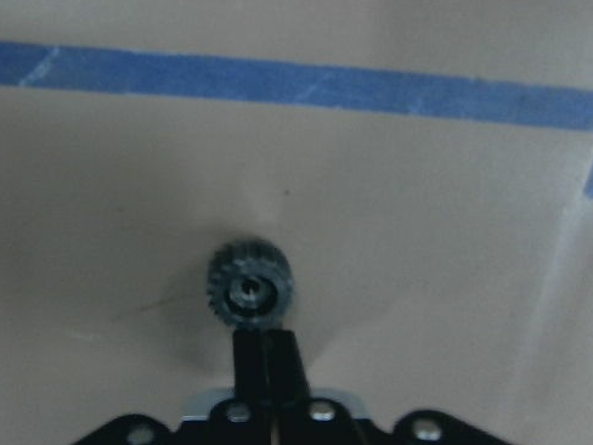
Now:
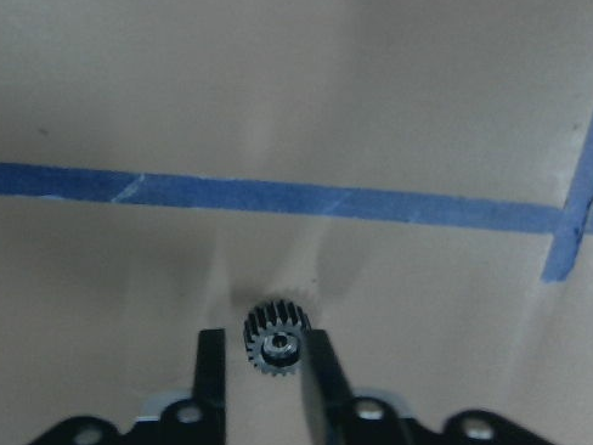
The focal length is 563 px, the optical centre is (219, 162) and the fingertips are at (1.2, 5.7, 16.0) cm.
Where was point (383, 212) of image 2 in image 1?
[374, 100]
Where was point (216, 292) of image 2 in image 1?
[163, 210]
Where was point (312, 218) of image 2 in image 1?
[282, 108]
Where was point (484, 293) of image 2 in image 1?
[508, 211]
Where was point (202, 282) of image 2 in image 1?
[144, 196]
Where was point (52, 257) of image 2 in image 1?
out of view
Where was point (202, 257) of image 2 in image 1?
[141, 163]
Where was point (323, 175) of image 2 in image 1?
[295, 49]
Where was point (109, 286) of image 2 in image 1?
[28, 200]
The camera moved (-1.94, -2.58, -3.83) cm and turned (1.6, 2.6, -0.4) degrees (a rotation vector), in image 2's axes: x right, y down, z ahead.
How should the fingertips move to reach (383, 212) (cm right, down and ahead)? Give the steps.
In image 1: (374, 100)
Lens distortion: small
With the camera's turn undone = (374, 100) rotated by (-1.6, -2.6, 0.4) degrees = (347, 117)
Disparity in y = 117 - 212 = -95 px
Pixels from centre = 117 - 162 = -45 px
Depth = (focal length × move down - pixels from centre × move ahead) / disparity = (563 × (-2.58) - (-45) × (-3.83)) / (-95) = (-1452.54 - 172.35) / (-95) = -1624.89 / (-95) = 17.1 cm
Right of the camera = (x - centre x) × depth / focal length = (383 - 219) × 17.1 / 563 = 5.0 cm
Down from the camera = (y - centre y) × depth / focal length = (212 - 162) × 17.1 / 563 = 1.5 cm
Offset = (right, down, depth) - fingertips = (5.0, 1.5, 17.1) - (1.2, 5.7, 16.0) = (3.8, -4.2, 1.1) cm
Is that point where the fingertips would close? no
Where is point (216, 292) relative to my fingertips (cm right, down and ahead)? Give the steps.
In image 1: (163, 210)
Lens distortion: small
With the camera's turn undone = (163, 210) rotated by (-1.6, -2.6, 0.4) degrees = (136, 226)
Disparity in x = 136 - 216 = -80 px
Pixels from centre = 136 - 219 = -83 px
Depth = (focal length × move right - pixels from centre × move ahead) / disparity = (563 × (-1.94) - (-83) × (-3.83)) / (-80) = (-1092.22 - 317.89) / (-80) = -1410.11 / (-80) = 17.6 cm
Right of the camera = (x - centre x) × depth / focal length = (216 - 219) × 17.6 / 563 = -0.1 cm
Down from the camera = (y - centre y) × depth / focal length = (292 - 162) × 17.6 / 563 = 4.1 cm
Offset = (right, down, depth) - fingertips = (-0.1, 4.1, 17.6) - (1.2, 5.7, 16.0) = (-1.3, -1.6, 1.6) cm
Is that point where the fingertips would close? no
